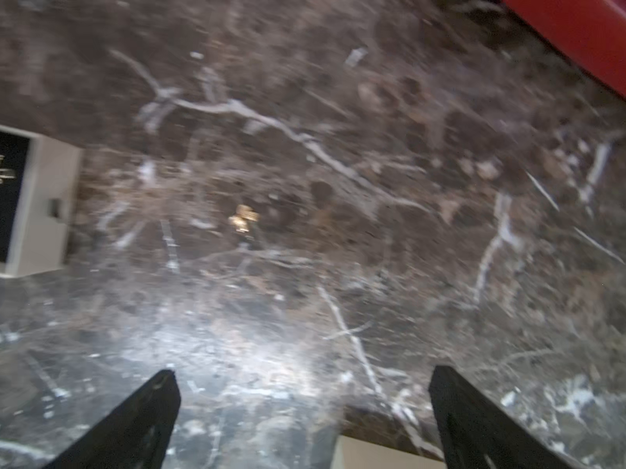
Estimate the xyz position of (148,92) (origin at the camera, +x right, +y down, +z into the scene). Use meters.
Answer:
(-0.107, -0.086, 0.166)

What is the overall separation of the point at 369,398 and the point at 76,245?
0.722 ft

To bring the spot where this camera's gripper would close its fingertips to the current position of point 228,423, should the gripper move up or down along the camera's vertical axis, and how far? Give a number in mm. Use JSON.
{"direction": "down", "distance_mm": 71}

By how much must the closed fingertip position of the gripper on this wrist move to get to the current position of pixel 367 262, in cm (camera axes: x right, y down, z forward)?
(3.9, -3.3, 8.2)

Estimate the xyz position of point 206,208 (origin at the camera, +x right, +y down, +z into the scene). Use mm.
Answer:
(-71, -16, 171)

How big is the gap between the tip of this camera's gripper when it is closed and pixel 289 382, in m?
0.096

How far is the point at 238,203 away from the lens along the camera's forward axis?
0.172m

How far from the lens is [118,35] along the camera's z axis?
0.163 meters

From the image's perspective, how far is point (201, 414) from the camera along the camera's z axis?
0.178 meters

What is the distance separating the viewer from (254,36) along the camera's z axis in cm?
16.7

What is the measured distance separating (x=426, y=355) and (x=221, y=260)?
15.2 centimetres

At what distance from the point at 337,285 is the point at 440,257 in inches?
2.80

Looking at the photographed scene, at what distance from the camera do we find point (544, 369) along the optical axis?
7.35 inches

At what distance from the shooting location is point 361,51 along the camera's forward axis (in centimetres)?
17.1

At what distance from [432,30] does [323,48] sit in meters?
0.071

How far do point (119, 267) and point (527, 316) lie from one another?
0.911 feet

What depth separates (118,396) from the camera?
175 millimetres

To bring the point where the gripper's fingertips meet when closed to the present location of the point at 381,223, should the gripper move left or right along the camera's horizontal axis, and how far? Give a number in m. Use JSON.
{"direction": "right", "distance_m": 0.048}

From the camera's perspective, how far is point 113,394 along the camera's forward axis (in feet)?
0.574

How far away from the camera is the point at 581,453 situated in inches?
7.52

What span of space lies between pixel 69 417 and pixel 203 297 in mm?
121

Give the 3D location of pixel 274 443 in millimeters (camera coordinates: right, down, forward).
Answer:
(-27, 135, 182)
